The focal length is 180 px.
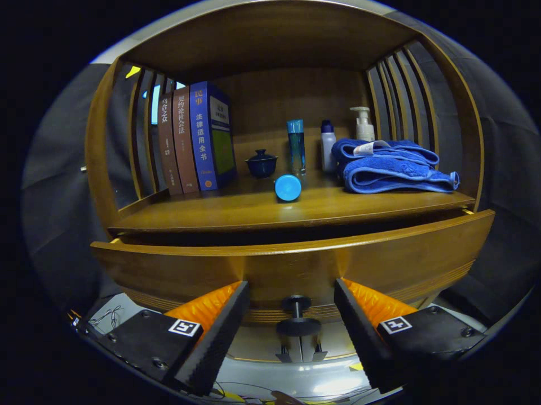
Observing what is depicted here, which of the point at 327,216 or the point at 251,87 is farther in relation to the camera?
the point at 251,87

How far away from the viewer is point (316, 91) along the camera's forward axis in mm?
419

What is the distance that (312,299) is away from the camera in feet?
0.435

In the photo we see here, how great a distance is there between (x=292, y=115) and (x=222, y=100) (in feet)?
0.644

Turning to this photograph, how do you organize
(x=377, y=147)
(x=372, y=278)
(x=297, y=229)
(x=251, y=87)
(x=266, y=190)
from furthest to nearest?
(x=251, y=87), (x=266, y=190), (x=377, y=147), (x=297, y=229), (x=372, y=278)

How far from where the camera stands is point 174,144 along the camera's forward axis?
33.6 cm

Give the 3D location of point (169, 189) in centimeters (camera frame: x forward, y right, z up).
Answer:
(36.9, -22.6, 3.4)

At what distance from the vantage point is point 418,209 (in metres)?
0.147

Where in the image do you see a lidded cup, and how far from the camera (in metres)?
[261, 163], 0.390 metres

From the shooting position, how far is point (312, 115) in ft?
1.469

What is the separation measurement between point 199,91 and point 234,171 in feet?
0.879

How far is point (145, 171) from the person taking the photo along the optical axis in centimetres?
30.3

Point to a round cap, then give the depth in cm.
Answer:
(288, 187), 21.8 cm

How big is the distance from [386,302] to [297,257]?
7.0 centimetres

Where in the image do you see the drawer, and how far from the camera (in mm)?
(292, 264), 122 mm

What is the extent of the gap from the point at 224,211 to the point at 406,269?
0.675 feet

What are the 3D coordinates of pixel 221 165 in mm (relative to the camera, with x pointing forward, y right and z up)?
(407, -113, 99)

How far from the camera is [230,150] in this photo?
0.471 meters

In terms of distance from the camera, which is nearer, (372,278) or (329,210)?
(372,278)

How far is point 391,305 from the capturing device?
7.4 centimetres
